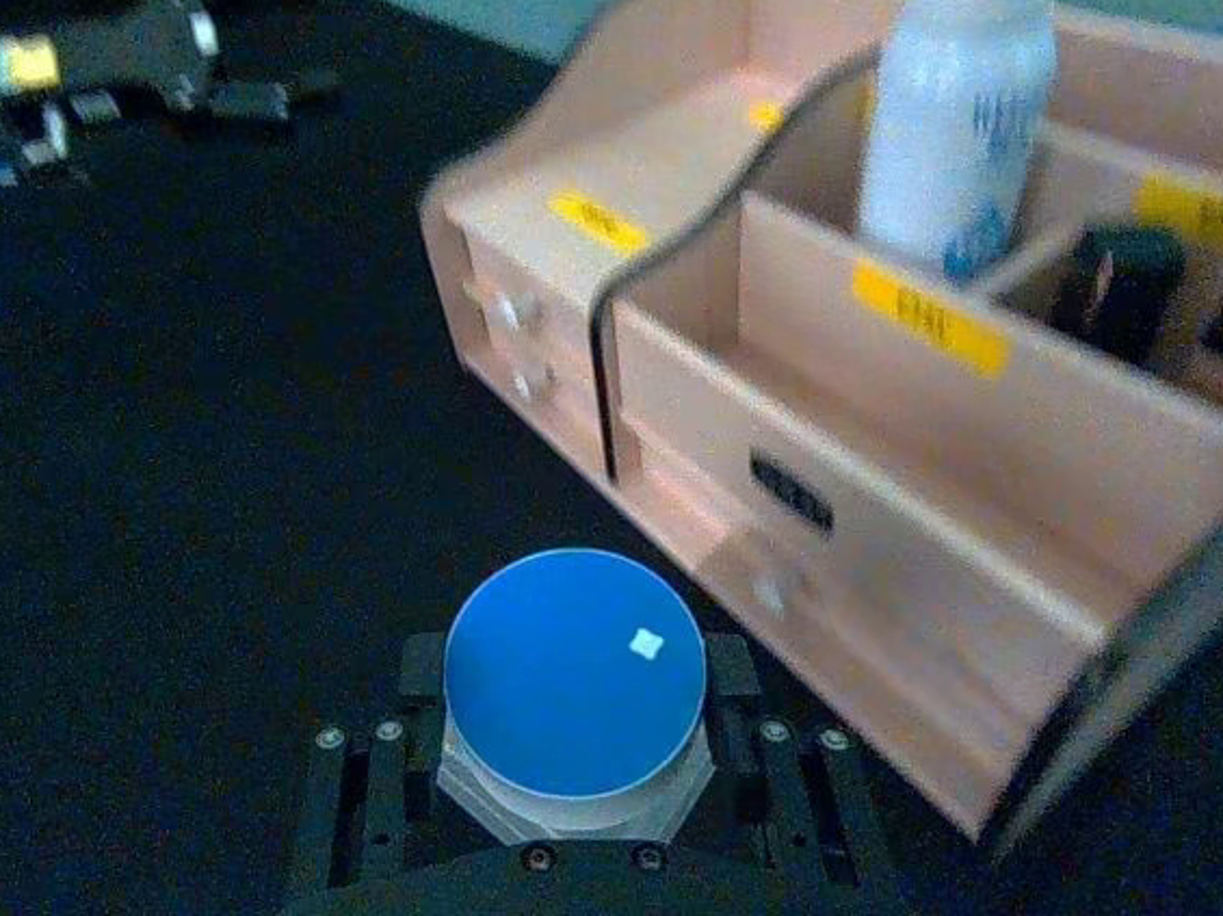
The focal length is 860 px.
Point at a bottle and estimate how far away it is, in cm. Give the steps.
Pixel: (966, 70)
Edges: (883, 52), (1049, 93)
Apparent size = sqrt((1049 - 883)^2 + (93 - 52)^2) = 171 px
True size ≈ 4.4 cm
Depth = focal length * true size / apparent size = 860 * 4.4 / 171 = 22.1 cm
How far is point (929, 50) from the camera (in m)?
0.220
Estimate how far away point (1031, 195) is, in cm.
26.1
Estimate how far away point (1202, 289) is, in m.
0.230
